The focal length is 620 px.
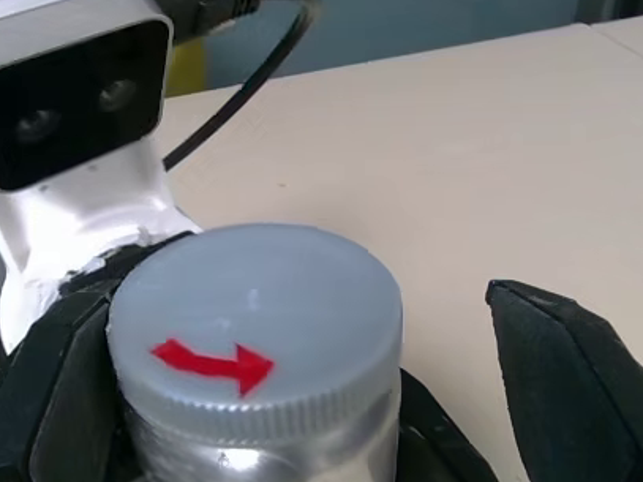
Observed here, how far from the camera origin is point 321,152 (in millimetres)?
527

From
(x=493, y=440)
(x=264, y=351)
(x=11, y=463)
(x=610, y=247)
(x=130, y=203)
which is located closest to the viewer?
(x=11, y=463)

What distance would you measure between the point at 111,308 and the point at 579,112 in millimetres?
509

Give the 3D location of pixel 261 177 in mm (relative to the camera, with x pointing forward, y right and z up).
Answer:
(501, -50, 51)

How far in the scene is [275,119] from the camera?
1.946ft

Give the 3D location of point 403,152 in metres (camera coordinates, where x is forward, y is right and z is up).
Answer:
(0.511, 0.065, 0.071)

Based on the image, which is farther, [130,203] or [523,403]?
[130,203]

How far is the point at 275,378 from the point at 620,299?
301mm

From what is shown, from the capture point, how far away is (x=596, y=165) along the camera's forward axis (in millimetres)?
466

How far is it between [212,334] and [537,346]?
5.5 cm

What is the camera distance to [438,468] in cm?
13.2

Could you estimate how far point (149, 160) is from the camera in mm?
165

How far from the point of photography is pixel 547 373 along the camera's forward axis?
10.5 cm

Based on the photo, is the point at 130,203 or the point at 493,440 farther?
the point at 493,440

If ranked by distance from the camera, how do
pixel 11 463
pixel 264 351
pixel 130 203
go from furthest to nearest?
pixel 130 203 → pixel 264 351 → pixel 11 463

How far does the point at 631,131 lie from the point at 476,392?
0.986ft

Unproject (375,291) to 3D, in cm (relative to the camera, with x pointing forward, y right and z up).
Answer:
(11.2, 0.9, -0.9)

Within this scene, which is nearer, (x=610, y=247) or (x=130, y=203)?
(x=130, y=203)

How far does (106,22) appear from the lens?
121mm

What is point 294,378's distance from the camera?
0.317ft

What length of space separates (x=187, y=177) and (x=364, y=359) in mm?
439

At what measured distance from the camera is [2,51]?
0.113 meters

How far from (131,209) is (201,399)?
8.8 cm
